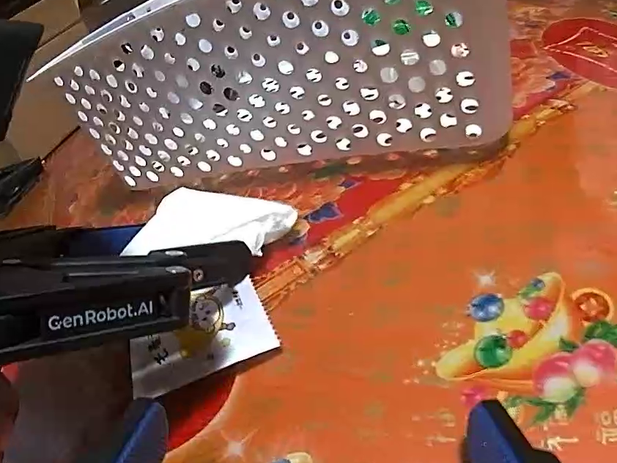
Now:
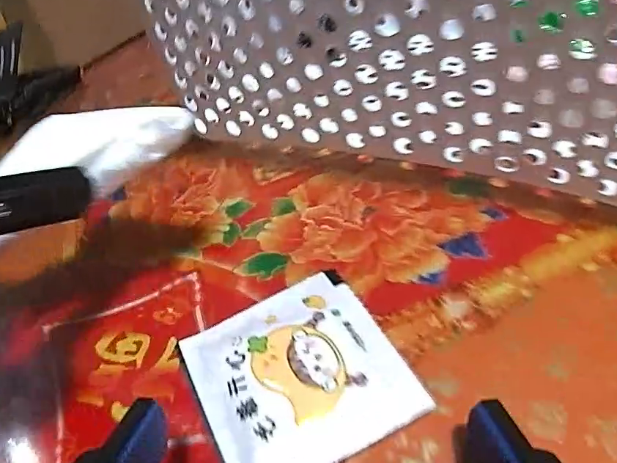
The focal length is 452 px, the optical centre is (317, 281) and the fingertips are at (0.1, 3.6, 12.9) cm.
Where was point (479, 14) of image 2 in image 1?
[317, 32]
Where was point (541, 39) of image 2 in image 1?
[363, 35]
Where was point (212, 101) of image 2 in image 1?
[132, 160]
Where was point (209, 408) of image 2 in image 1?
[133, 361]
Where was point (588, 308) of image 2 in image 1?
[428, 230]
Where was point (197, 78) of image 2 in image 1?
[119, 143]
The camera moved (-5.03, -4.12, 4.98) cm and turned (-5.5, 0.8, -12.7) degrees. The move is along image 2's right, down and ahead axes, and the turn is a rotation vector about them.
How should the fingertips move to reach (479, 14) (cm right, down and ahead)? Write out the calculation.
Same point in image 1: (317, 32)
Lens distortion: too large to triangulate
Estimated depth ≈ 12.5 cm
Right of the camera ≈ 5.5 cm
Down from the camera ≈ -9.0 cm
Offset = (right, down, depth) - fingertips = (5.5, -9.0, 12.5) - (0.1, 3.6, 12.9) = (5.4, -12.6, -0.4) cm
Would the fingertips close on that exact spot? no
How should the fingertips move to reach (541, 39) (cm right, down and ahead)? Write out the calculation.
Same point in image 1: (363, 35)
Lens distortion: too large to triangulate
Estimated depth ≈ 12.2 cm
Right of the camera ≈ 7.6 cm
Down from the camera ≈ -8.1 cm
Offset = (right, down, depth) - fingertips = (7.6, -8.1, 12.2) - (0.1, 3.6, 12.9) = (7.5, -11.7, -0.7) cm
Would the fingertips close on that exact spot? no
